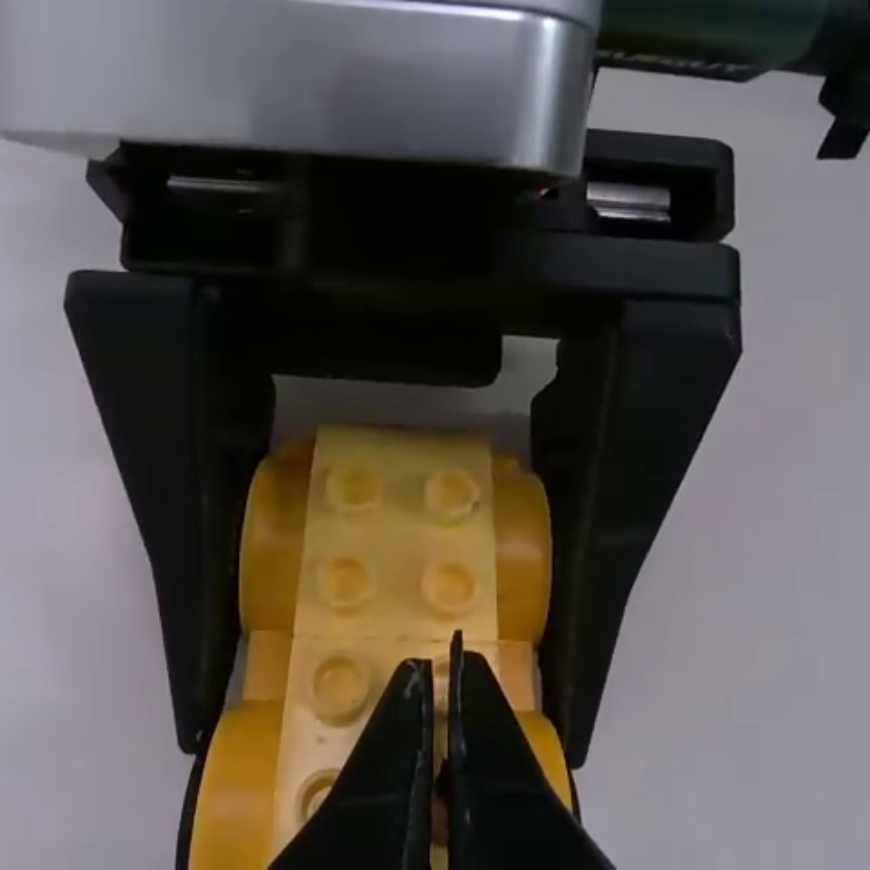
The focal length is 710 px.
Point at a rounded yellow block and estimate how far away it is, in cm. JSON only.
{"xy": [238, 787], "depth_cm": 9.9}
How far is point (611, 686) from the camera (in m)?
0.14
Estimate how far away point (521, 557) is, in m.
0.12
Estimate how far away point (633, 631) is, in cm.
15.0
